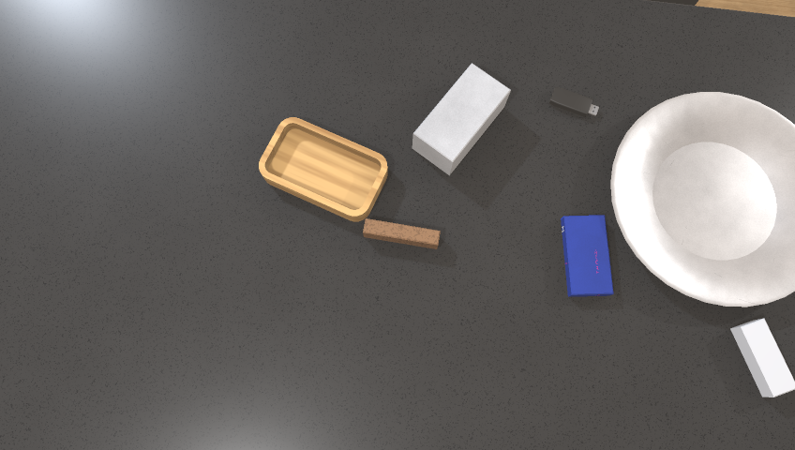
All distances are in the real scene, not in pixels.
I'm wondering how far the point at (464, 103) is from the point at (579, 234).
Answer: Approximately 13 cm
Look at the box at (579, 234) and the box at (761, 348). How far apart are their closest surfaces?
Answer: Approximately 9 cm
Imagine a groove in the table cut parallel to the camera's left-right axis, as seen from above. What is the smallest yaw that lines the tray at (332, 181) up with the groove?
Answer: Approximately 25°
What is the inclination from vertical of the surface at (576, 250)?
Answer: Approximately 90°
